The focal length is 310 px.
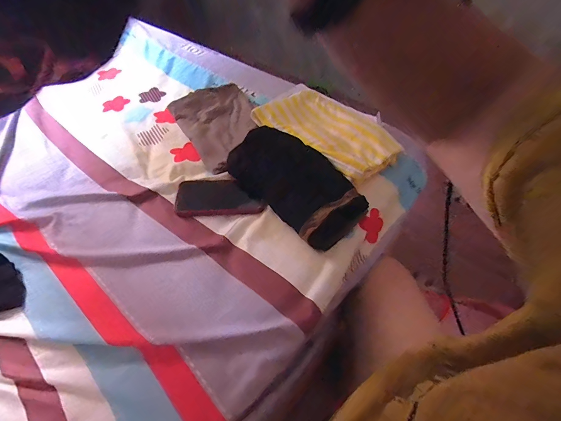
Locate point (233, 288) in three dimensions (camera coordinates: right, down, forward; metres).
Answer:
(-0.074, 0.121, 0.476)

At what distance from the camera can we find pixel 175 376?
0.394m

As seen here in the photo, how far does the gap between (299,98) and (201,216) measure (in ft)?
1.107

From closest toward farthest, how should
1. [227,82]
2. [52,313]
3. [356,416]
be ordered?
[356,416], [52,313], [227,82]

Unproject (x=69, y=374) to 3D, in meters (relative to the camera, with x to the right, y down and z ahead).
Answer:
(-0.276, 0.214, 0.400)

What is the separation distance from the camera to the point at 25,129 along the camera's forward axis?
67.2cm

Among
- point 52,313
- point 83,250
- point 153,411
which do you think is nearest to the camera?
point 153,411

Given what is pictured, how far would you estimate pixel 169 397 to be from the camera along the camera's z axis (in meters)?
0.380

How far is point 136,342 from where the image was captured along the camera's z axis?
41.9 centimetres

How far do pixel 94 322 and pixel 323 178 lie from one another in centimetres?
42.2

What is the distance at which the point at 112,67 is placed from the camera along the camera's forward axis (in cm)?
81.8

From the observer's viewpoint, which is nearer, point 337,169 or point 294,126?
point 337,169

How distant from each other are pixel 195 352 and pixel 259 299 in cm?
11.3

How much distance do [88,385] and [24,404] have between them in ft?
0.239

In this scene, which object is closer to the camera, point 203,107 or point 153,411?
point 153,411

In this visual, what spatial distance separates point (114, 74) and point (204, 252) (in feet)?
2.039

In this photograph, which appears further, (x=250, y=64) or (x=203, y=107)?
(x=250, y=64)

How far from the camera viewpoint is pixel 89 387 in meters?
0.390

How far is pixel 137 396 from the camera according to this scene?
15.14 inches

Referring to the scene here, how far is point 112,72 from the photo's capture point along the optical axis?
2.693ft

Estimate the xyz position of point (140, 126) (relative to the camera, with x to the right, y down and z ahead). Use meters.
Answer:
(-0.316, -0.189, 0.693)

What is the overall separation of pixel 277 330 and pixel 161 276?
0.657 ft

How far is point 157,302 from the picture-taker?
1.498ft
